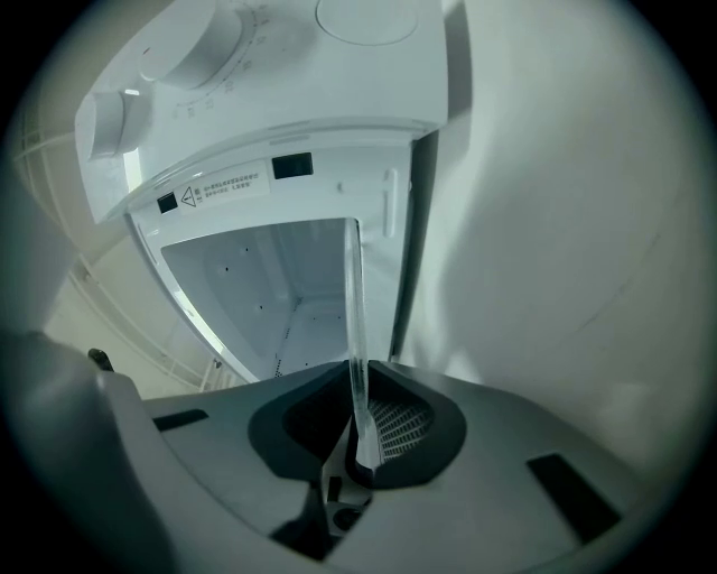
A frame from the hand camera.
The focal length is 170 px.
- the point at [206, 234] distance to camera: 9.2 centimetres.
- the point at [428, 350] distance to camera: 13.4 centimetres.
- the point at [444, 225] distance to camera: 9.6 centimetres.
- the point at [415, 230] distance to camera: 13.1 centimetres.
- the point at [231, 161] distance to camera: 6.7 centimetres.
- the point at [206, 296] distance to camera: 15.1 centimetres.
